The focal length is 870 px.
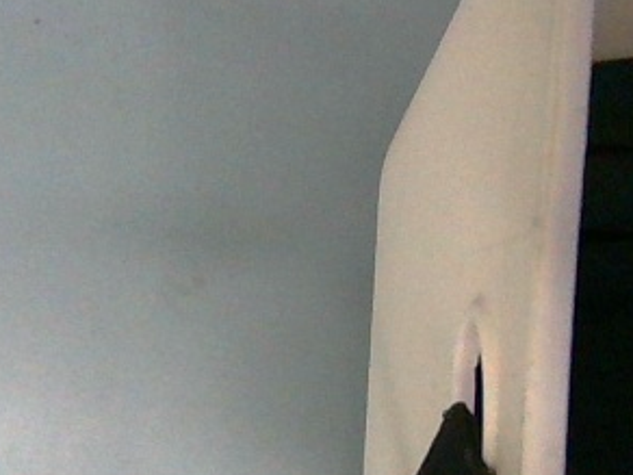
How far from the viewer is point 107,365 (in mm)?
301

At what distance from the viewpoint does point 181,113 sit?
1.020ft

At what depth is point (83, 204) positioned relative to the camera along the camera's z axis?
1.008ft

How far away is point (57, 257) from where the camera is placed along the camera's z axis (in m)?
0.305

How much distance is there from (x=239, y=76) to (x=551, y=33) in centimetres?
24.6

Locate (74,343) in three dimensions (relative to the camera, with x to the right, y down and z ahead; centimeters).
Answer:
(-8.2, 3.6, 30.2)

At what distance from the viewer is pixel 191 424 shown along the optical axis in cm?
29.9

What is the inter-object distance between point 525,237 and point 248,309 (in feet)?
0.763

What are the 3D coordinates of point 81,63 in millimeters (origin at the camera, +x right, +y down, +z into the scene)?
(-81, -60, 312)

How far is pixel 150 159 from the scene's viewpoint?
1.014ft

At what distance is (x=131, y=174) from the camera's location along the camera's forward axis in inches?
12.15

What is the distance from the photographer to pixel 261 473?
297mm

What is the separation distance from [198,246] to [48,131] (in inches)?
2.56

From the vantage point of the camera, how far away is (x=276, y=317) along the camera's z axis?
303mm

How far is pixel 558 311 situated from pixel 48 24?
279 mm

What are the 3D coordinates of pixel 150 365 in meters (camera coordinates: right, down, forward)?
(-0.056, 0.044, 0.301)

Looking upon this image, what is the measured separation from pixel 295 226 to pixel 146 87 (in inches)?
2.81

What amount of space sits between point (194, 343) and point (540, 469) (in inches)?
9.49
